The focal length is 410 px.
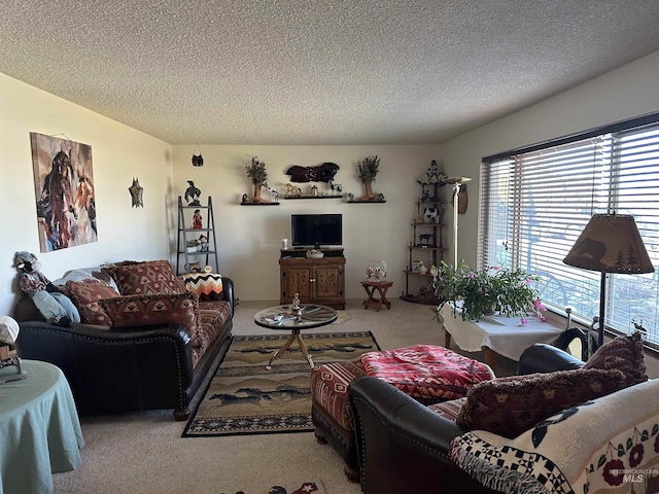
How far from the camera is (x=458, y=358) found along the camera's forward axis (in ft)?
8.77

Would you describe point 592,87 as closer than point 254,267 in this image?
Yes

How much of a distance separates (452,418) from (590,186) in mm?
2282

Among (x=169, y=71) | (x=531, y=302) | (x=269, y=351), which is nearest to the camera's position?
(x=169, y=71)

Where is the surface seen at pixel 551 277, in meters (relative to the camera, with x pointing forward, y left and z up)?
(3.66, -1.97, -0.27)

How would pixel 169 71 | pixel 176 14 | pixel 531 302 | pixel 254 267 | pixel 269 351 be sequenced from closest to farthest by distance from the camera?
1. pixel 176 14
2. pixel 169 71
3. pixel 531 302
4. pixel 269 351
5. pixel 254 267

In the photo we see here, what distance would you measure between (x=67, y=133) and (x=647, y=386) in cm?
412

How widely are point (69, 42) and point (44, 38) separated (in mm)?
111

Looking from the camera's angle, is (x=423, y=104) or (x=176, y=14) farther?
(x=423, y=104)

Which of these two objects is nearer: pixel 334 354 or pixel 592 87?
pixel 592 87

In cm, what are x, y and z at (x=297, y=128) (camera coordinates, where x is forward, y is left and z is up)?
(480, 38, 138)

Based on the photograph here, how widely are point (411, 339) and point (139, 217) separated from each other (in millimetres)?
3452

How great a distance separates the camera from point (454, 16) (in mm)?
1976

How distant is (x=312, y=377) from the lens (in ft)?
8.63

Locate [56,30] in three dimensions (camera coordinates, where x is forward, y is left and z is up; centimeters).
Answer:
(208, 138, 109)

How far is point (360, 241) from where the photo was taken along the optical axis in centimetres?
639

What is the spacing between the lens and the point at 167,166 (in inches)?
232

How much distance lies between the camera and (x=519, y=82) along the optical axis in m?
3.09

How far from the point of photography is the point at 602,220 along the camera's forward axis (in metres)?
2.22

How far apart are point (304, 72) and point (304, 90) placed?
0.43 metres

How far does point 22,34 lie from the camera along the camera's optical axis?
212 centimetres

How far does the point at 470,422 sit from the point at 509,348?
201 cm

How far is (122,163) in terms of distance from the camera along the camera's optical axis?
14.8 feet
